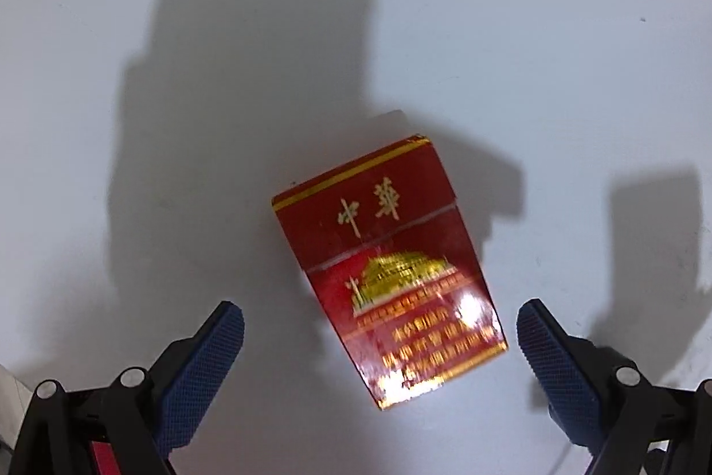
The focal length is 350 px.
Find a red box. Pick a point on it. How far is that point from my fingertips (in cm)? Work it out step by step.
Where the fingertips would meet: at (378, 297), depth ≈ 13.1 cm
Red box: at (376, 234), depth ≈ 11.1 cm
Forward = object depth - fingertip depth = 11.1 - 13.1 = -2.0 cm
Right of the fingertips ≈ 0.0 cm
Down from the fingertips ≈ -2.5 cm
Distance = sqrt(forward^2 + right^2 + down^2) = sqrt((-2.0)^2 + 0.0^2 + (-2.5)^2) = 3.2 cm
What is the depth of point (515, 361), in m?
0.148
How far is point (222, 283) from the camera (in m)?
0.129
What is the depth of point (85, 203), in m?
0.118
